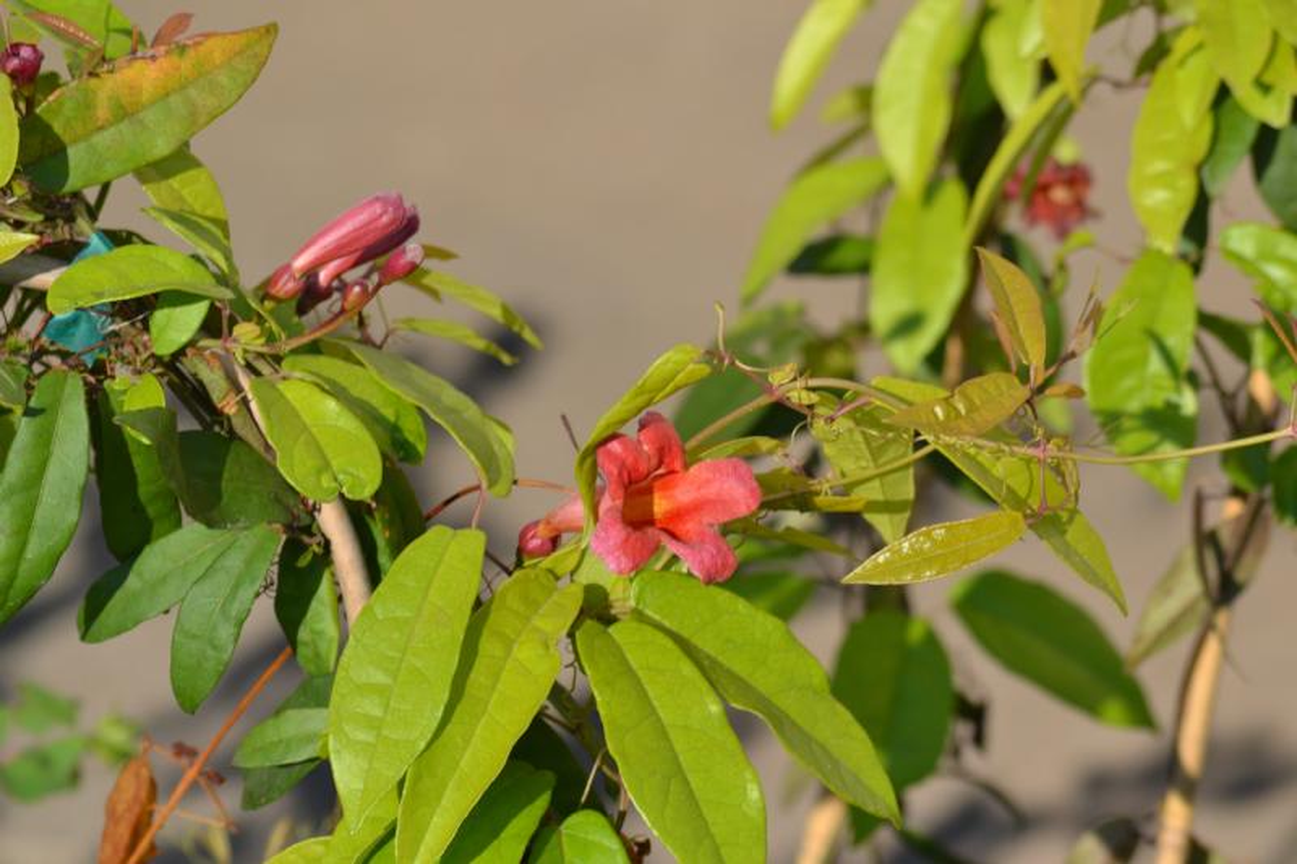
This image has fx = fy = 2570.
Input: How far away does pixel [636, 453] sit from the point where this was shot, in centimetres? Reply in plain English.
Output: Looks like 73.2 cm.
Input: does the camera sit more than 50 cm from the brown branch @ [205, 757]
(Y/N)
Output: Y
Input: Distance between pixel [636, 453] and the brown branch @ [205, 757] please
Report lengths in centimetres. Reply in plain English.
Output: That's roughly 20.0 cm.
